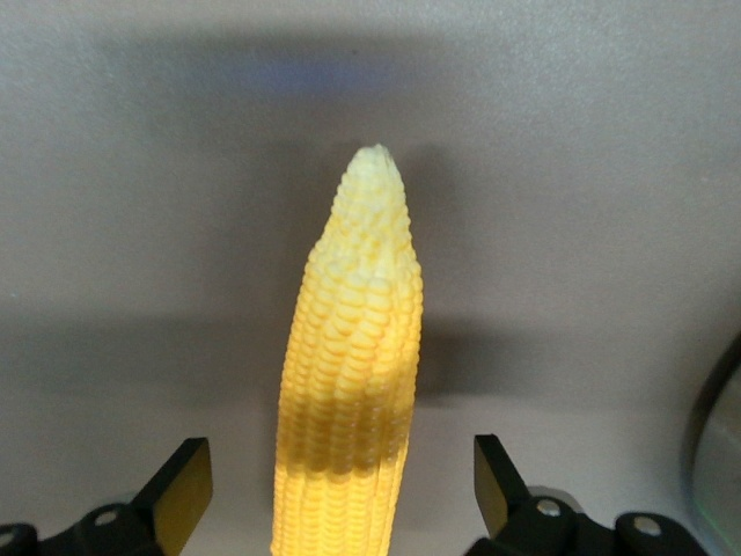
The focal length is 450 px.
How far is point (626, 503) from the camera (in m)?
0.20
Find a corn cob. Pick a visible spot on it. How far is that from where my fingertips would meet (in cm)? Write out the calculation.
Where the fingertips would meet: pixel (343, 443), depth: about 16.4 cm
Corn cob: pixel (345, 404), depth: about 13.2 cm
Forward = object depth - fingertip depth = 13.2 - 16.4 = -3.2 cm
Right of the fingertips: about 0.3 cm
Down from the fingertips: about -2.3 cm
Distance = sqrt(forward^2 + right^2 + down^2) = sqrt((-3.2)^2 + 0.3^2 + (-2.3)^2) = 4.0 cm
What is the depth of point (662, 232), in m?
0.15
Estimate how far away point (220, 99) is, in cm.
14.0
